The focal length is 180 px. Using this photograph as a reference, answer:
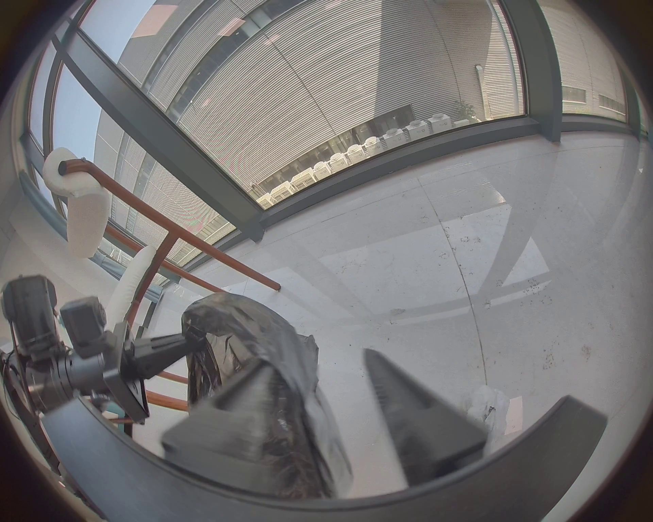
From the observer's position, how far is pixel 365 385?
34.0 cm

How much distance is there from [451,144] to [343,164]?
0.462m

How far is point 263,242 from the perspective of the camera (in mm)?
903

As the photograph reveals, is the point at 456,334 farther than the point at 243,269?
No

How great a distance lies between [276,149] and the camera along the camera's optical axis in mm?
674

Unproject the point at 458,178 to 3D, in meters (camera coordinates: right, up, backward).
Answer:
(0.458, 0.291, -0.482)

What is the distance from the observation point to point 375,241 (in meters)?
0.533

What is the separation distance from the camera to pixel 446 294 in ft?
1.147

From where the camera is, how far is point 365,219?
60.6cm

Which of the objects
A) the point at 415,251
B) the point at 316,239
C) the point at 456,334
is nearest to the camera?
the point at 456,334

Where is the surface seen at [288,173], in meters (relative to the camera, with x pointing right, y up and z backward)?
(-0.177, 0.426, -0.775)

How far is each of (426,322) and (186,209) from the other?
128.6 cm

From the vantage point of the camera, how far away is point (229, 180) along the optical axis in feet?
2.472

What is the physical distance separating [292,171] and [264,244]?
0.388 meters

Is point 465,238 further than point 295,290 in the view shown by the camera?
No

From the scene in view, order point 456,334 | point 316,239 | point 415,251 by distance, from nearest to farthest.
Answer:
point 456,334, point 415,251, point 316,239

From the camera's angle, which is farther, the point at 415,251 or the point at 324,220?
the point at 324,220

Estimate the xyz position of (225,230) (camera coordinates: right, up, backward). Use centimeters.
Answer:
(-66.0, 20.9, -105.0)

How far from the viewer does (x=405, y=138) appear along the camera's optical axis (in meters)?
0.584

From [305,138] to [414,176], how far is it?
466mm

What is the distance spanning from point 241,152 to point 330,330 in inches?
32.60

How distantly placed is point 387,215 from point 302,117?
503mm

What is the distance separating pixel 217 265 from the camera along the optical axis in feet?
3.516
